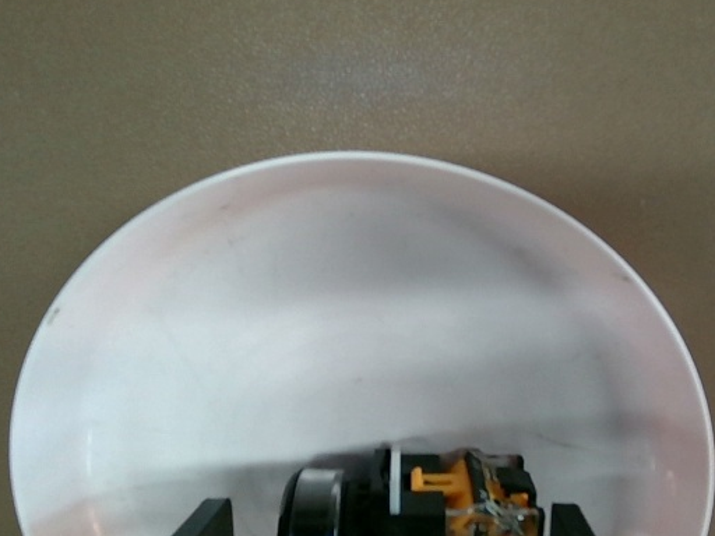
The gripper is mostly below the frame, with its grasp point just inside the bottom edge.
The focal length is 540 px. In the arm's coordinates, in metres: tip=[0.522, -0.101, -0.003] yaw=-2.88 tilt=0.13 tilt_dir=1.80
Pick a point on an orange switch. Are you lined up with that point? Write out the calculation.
Orange switch: pixel (407, 529)
Going straight down, the gripper lands at: (396, 515)
Offset right in the image ≈ 0.004 m
Offset up in the image ≈ 0.015 m (measured parallel to the ground, though from here the point appears below the landing spot)
Image right, in the arm's axes = (cos(yaw), sin(yaw)) = (cos(-2.88), sin(-2.88)) = (-0.966, -0.259)
Image up, in the arm's axes = (-sin(yaw), cos(yaw)) = (0.259, -0.966)
Move = offset right × image right + offset up × image up = 0.004 × (-0.966, -0.259) + 0.015 × (0.259, -0.966) = (0.000, -0.016) m
Target = tip + move = (0.522, -0.101) + (0.000, -0.016) = (0.522, -0.117) m
Distance to move = √(0.000² + (-0.016)²) = 0.016 m
Lined up (within 0.02 m)? 0.016 < 0.02, so yes
